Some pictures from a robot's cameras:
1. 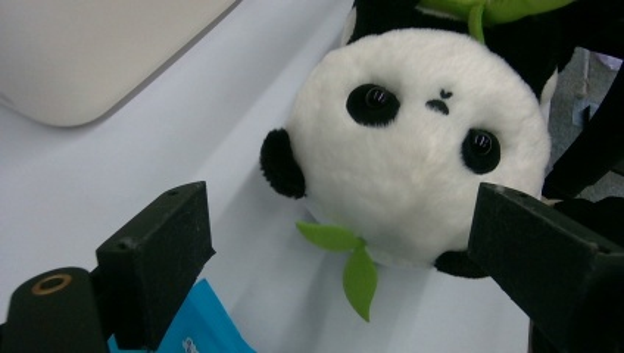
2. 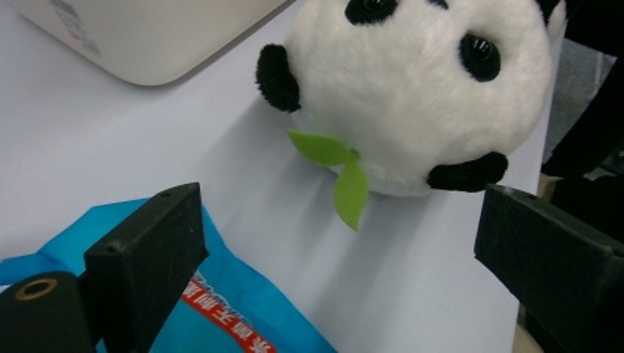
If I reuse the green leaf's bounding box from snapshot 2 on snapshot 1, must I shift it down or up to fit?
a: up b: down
b
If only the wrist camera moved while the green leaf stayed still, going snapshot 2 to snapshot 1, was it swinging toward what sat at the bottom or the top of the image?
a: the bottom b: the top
b
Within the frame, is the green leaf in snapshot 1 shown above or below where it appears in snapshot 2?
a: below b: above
a
